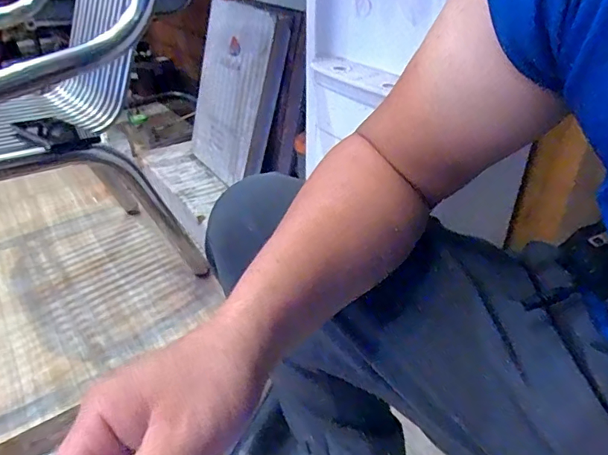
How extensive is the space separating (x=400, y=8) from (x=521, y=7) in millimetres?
442

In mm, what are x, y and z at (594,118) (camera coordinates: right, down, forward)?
(147, -55, 245)

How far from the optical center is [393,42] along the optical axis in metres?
0.655

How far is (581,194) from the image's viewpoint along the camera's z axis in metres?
0.796

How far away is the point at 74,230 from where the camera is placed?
1.206 meters

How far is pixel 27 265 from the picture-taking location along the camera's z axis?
108.7cm

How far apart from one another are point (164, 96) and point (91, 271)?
1221 mm

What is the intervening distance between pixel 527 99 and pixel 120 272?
3.181 feet

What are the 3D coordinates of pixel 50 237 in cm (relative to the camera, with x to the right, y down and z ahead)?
(-64.4, 2.4, 118.3)

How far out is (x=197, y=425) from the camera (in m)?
0.217

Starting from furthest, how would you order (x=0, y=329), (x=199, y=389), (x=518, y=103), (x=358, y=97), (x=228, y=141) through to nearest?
1. (x=228, y=141)
2. (x=0, y=329)
3. (x=358, y=97)
4. (x=518, y=103)
5. (x=199, y=389)

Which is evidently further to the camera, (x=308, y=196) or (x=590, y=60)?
(x=308, y=196)

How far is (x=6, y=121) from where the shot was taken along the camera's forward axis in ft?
2.408

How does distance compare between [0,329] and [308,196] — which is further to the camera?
[0,329]

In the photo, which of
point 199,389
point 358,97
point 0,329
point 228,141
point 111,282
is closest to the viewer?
point 199,389

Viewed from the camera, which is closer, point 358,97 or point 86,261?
point 358,97

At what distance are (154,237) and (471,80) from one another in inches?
40.20

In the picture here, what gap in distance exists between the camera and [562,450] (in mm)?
343

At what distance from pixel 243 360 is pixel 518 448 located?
243 mm

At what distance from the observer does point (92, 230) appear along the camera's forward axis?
1.217 metres

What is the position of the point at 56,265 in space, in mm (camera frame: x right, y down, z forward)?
(-574, 88, 1081)

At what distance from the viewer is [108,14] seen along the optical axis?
1.228 meters

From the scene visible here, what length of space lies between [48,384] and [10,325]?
0.644 ft
